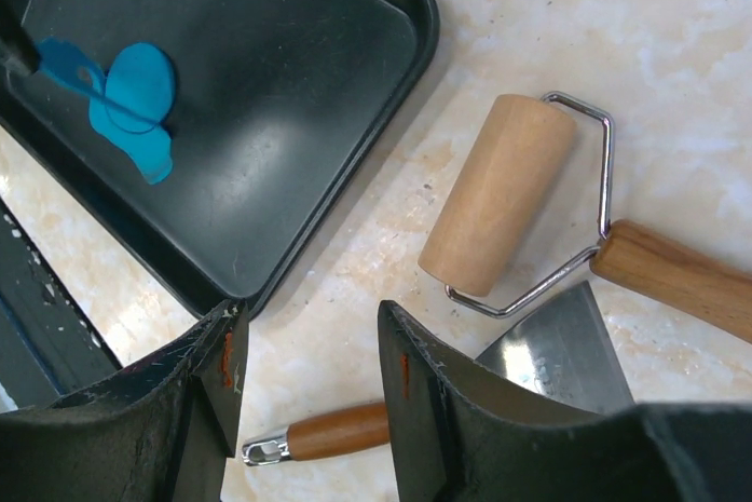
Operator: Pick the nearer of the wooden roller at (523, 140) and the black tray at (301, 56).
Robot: In the depth comparison of the wooden roller at (523, 140) and the black tray at (301, 56), the closer one is the wooden roller.
